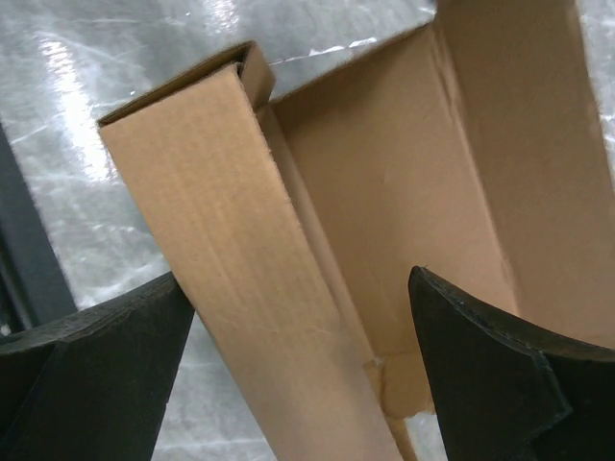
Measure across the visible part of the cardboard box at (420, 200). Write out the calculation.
Actual size ≈ 15.2 cm
Endpoints: (201, 316), (595, 108)
Size in pixels = sqrt((595 - 201)^2 + (316 - 108)^2) = 446 px
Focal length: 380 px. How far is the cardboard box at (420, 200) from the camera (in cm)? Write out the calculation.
Distance = focal length * actual size / size in pixels = 380 * 15.2 / 446 = 13.0 cm
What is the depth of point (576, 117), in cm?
13.4
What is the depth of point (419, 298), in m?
0.14
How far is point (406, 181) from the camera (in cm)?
19.0
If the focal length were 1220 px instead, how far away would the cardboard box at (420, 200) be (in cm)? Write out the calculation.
Distance = focal length * actual size / size in pixels = 1220 * 15.2 / 446 = 41.6 cm
